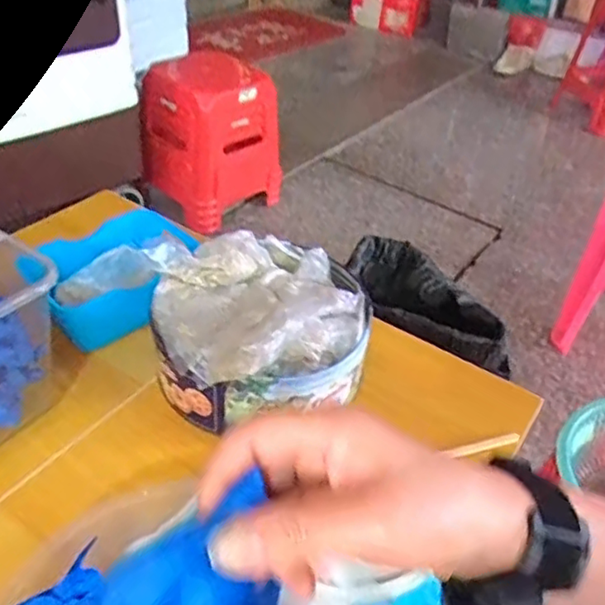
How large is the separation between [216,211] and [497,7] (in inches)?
54.31

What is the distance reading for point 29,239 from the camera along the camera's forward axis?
26.83 inches

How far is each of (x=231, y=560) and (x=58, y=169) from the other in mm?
1272

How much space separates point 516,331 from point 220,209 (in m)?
0.718

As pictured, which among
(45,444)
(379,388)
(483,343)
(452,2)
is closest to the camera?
(45,444)

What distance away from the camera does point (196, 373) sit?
46.9cm

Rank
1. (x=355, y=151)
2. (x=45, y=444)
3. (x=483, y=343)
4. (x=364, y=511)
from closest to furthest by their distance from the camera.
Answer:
(x=364, y=511)
(x=45, y=444)
(x=483, y=343)
(x=355, y=151)

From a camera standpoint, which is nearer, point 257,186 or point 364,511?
point 364,511

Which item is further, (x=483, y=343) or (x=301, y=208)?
(x=301, y=208)

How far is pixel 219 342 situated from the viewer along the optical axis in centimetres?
46.5

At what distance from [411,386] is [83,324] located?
29.4cm

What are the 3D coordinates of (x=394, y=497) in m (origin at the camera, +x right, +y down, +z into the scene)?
(0.037, 0.079, 0.252)

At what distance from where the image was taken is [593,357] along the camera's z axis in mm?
1258

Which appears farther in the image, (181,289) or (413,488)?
(181,289)

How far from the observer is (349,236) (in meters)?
1.532

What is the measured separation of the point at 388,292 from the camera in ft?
3.289

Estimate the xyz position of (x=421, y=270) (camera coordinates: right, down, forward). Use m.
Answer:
(0.187, -0.050, 0.979)

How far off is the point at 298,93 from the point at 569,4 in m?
0.906

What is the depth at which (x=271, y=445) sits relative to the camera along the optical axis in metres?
0.271

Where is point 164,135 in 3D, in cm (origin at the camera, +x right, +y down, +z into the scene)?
(-31.2, -37.8, 142.0)

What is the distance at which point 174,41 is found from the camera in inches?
75.14

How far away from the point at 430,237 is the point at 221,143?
55.2 cm

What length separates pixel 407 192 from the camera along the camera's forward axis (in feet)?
5.548
